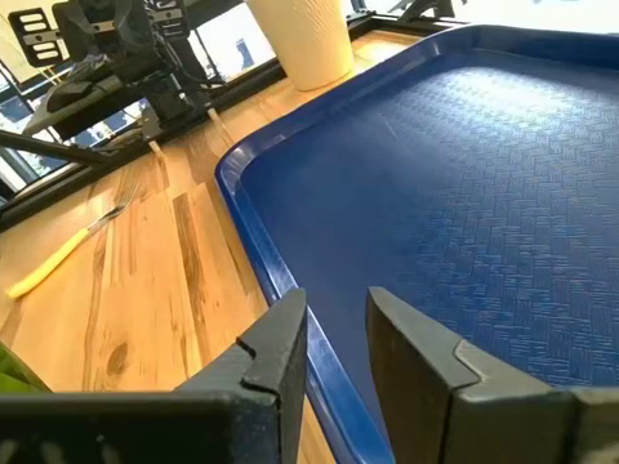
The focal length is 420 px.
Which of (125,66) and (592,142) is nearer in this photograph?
(592,142)

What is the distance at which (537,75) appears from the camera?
1.289 ft

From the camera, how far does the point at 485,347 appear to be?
21.4 cm

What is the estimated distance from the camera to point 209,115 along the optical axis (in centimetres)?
69.2

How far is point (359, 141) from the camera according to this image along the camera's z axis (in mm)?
429

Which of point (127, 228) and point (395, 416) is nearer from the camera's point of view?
point (395, 416)

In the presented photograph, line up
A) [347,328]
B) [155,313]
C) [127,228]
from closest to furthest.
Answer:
[347,328], [155,313], [127,228]

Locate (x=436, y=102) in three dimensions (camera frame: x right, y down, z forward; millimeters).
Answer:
(130, -133, 428)

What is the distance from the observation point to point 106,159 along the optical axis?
0.67 metres

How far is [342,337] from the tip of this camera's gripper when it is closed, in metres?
0.15

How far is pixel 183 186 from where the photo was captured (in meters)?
0.52

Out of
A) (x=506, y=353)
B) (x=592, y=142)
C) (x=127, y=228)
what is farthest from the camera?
(x=127, y=228)

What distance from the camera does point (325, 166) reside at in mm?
413

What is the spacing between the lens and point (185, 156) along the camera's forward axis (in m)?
0.60

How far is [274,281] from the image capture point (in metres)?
0.29

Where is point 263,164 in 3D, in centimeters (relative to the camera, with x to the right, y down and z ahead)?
(-5.2, -7.6, 47.0)

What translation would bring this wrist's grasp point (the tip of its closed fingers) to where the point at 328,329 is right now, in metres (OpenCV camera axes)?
(0.003, 0.042, 0.152)

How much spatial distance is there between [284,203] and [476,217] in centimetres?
17.5

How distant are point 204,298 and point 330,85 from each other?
1.267ft

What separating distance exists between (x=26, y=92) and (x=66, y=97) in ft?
8.29

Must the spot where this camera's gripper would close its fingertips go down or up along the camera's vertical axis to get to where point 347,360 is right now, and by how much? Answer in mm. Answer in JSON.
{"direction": "down", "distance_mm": 55}

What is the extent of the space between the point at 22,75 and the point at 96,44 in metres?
3.06

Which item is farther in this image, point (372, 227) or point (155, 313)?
point (155, 313)

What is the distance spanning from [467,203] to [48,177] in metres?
0.74

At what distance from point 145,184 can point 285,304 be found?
1.764ft

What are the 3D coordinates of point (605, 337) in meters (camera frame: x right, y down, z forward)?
(0.138, 0.049, 0.196)

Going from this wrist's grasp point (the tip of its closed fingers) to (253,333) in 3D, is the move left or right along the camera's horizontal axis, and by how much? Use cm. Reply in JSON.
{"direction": "left", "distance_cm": 1.9}
